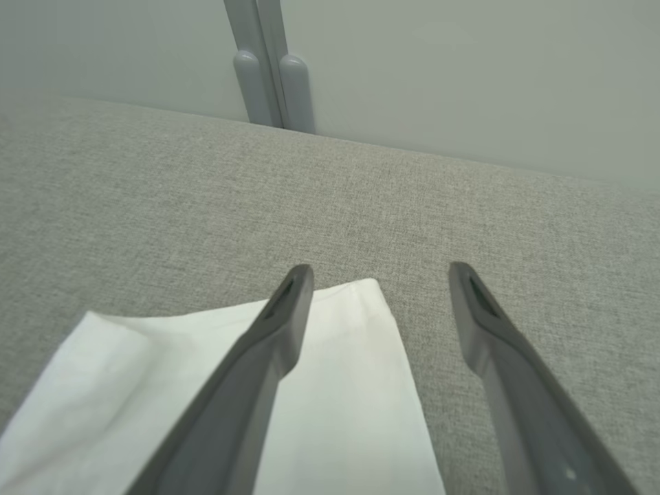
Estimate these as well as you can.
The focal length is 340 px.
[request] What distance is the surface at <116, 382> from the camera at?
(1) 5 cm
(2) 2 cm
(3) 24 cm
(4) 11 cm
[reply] 4
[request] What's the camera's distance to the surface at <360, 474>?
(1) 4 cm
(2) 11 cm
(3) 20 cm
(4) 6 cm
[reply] 2
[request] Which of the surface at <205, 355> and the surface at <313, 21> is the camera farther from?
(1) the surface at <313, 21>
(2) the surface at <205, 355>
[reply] 1
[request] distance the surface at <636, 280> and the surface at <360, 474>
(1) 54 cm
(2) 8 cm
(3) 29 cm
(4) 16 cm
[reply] 4
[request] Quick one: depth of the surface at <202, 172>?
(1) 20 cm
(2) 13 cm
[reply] 1
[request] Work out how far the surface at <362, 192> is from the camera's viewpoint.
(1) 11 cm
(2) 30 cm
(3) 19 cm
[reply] 3
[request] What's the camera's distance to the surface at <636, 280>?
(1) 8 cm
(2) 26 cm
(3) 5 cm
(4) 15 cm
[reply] 4
